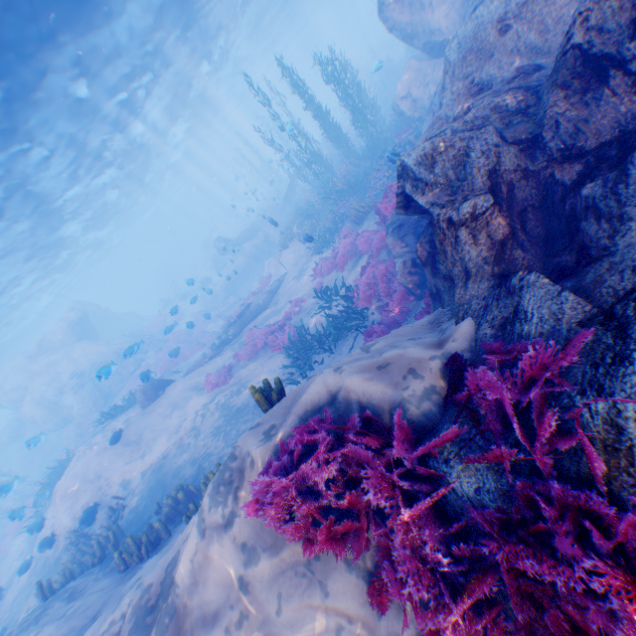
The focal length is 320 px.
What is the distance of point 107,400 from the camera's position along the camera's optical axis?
77.8 feet

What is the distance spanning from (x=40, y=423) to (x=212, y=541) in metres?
30.7

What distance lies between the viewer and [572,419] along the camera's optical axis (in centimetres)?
237

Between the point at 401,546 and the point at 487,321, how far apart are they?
254 cm

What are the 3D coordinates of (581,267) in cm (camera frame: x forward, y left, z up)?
(334, -277, 53)

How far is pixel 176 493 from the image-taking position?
30.7ft

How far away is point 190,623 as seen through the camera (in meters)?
3.68

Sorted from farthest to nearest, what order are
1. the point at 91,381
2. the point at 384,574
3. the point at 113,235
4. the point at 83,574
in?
1. the point at 113,235
2. the point at 91,381
3. the point at 83,574
4. the point at 384,574

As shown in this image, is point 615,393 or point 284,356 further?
point 284,356

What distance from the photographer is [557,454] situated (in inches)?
94.3

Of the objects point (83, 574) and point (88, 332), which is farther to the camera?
point (88, 332)

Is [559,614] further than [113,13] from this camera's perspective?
No

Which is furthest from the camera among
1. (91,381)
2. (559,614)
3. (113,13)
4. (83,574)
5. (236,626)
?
(91,381)

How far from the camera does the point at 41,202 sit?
62.8 feet

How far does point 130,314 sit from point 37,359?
44.7 feet

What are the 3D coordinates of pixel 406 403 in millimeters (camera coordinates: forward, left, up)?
(3422, -957, -925)

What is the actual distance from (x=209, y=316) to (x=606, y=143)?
697 inches

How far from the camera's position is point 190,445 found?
11.7 meters

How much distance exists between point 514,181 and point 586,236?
136 centimetres

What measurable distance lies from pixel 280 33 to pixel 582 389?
171 ft

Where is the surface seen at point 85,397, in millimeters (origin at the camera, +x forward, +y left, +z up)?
(23172, 16908, -5829)

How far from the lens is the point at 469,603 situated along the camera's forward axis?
228 cm

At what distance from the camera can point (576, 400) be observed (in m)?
2.38
